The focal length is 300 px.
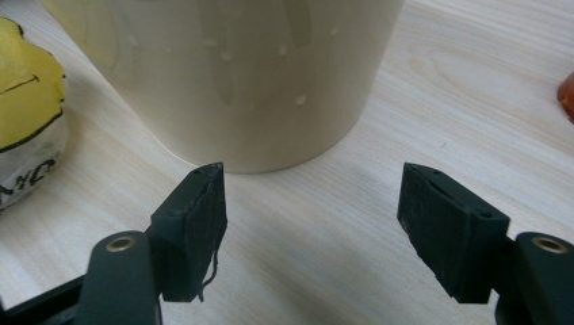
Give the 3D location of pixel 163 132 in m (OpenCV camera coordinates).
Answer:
(-0.053, -0.013, 0.126)

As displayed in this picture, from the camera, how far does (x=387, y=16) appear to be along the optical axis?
3.93 inches

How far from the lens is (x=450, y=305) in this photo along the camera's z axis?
115mm

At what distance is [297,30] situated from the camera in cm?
7.4

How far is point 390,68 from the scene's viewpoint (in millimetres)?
175

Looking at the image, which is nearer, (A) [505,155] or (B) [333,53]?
(B) [333,53]

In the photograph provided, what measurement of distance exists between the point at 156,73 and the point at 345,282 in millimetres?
104

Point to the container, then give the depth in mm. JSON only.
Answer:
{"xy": [259, 75], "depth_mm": 84}

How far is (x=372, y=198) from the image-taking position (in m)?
0.137

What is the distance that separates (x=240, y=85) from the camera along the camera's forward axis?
0.087 metres

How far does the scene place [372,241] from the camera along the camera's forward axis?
12.8cm

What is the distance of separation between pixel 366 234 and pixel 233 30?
0.099 m

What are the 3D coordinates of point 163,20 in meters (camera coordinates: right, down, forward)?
(-0.028, -0.033, 0.067)

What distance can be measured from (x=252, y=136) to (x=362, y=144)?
0.065 m

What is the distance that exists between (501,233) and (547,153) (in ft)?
0.383

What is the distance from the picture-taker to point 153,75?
8.6 cm

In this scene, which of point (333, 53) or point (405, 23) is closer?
point (333, 53)

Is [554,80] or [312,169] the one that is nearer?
[312,169]
